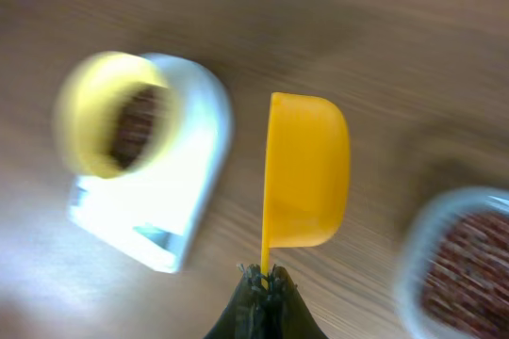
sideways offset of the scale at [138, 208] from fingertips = left 14.8 cm
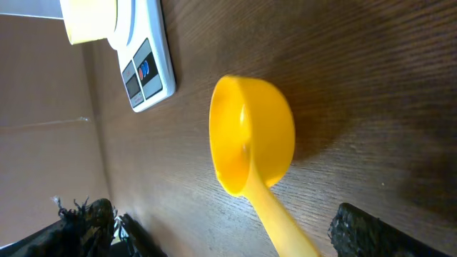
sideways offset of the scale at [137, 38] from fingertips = left 10.3 cm
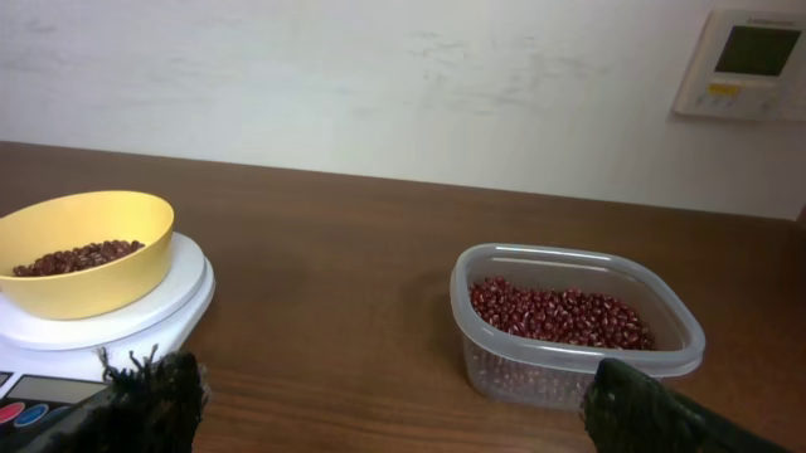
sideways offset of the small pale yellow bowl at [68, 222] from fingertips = left 27.0 cm
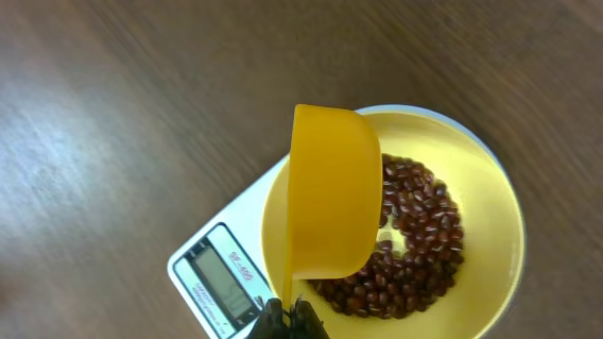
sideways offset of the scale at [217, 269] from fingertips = left 5.5 cm
